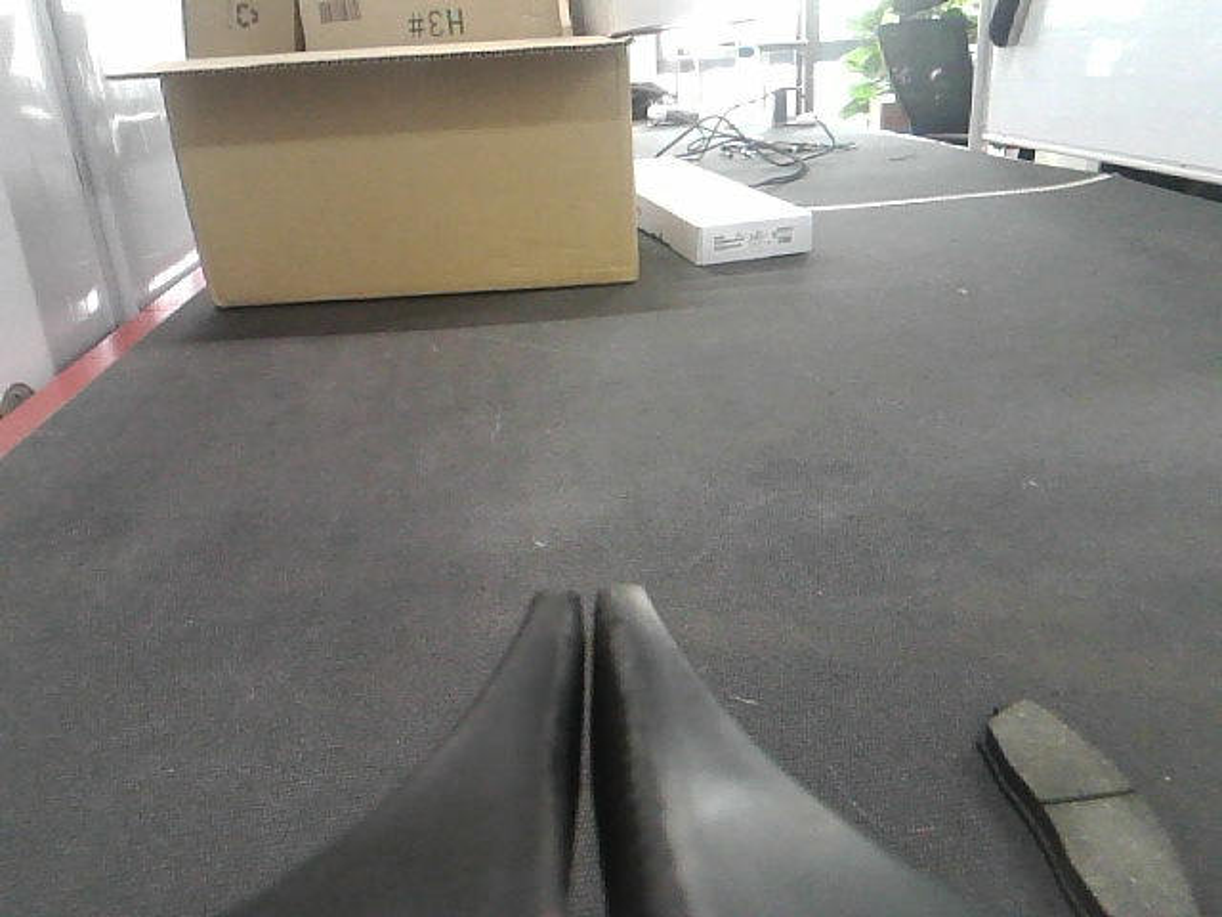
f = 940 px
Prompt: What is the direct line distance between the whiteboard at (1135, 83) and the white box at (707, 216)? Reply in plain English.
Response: Best guess: 77.3 centimetres.

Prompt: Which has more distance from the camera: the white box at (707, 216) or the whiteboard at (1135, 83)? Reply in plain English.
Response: The whiteboard, it's more distant.

